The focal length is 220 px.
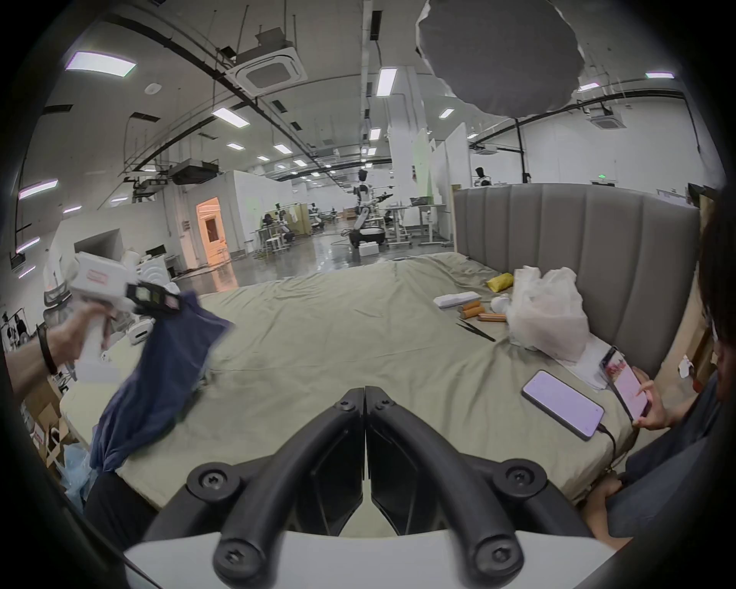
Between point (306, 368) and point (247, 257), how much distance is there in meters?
6.591

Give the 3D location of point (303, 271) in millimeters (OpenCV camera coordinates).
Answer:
(-1055, -383, 3449)

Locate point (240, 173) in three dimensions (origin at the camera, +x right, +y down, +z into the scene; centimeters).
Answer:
(-421.5, -399.7, 563.8)

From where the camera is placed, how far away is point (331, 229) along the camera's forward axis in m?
6.682

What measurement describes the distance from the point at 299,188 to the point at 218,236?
3.252 m

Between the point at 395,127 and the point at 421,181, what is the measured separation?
2.687 metres

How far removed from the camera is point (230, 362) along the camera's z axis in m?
0.495

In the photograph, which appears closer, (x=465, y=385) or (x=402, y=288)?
(x=465, y=385)

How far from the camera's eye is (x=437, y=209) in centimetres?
398.7

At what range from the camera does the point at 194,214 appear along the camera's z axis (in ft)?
18.324

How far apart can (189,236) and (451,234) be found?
7976 millimetres

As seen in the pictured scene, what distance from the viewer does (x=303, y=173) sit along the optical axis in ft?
21.213

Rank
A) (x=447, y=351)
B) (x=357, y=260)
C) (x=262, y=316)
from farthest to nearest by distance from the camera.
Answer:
(x=357, y=260) > (x=262, y=316) > (x=447, y=351)

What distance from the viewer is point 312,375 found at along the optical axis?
43.3 cm

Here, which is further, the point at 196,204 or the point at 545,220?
the point at 196,204

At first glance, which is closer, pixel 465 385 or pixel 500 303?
pixel 465 385

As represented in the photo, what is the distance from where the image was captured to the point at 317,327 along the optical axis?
2.043 feet

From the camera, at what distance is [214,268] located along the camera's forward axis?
17.661 ft

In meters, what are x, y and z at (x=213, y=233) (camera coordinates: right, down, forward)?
(-5.295, -2.109, 6.037)

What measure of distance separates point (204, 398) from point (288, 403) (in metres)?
0.222

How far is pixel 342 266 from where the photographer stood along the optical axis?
3.351 metres

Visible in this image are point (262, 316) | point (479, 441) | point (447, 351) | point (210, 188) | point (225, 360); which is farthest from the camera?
point (210, 188)

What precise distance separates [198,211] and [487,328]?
8.512m
